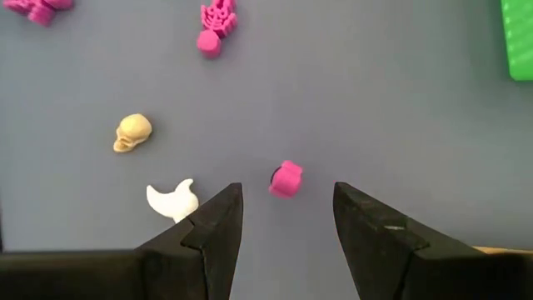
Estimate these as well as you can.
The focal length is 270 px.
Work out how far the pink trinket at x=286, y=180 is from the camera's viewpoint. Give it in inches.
That's 4.6 inches.
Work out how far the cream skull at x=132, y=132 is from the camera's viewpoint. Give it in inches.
That's 5.7 inches.
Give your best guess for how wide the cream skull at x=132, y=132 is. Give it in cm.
About 1.6 centimeters.
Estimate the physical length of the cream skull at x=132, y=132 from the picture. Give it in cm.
Maybe 2.5 centimeters.
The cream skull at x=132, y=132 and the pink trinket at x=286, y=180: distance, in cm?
It comes to 8.7 centimeters.
